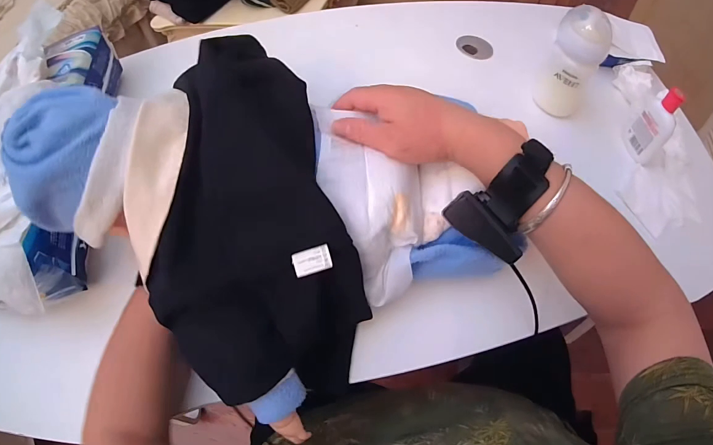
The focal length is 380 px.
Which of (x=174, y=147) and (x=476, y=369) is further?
(x=476, y=369)

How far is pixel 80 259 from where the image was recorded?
1.084 ft

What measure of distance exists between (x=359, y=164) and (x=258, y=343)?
0.153m

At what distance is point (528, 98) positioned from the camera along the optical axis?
489 millimetres

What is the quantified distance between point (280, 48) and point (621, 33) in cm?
60.9

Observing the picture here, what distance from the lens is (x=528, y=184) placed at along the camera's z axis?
0.252 metres

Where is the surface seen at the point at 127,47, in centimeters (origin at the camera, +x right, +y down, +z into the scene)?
(-87.8, -67.0, 114.5)

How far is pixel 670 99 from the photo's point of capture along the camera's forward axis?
0.336 m

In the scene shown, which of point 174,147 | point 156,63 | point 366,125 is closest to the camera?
point 174,147

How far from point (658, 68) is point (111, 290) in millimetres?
2012

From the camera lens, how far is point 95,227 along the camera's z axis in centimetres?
23.7

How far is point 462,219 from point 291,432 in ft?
0.715

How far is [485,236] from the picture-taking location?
0.289 m

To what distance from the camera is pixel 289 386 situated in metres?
0.261

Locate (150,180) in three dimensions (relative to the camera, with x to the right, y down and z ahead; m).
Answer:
(-0.139, -0.028, 0.228)

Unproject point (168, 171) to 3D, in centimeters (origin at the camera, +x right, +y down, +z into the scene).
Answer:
(-12.6, -3.4, 23.0)

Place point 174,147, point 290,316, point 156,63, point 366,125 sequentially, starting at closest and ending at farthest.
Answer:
point 174,147 → point 290,316 → point 366,125 → point 156,63

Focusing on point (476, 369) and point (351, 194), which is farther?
point (476, 369)

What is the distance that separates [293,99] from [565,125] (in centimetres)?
38.8

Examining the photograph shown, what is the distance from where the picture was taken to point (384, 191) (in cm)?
29.0

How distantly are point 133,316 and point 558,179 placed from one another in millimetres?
350

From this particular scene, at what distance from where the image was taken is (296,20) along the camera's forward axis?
0.560m
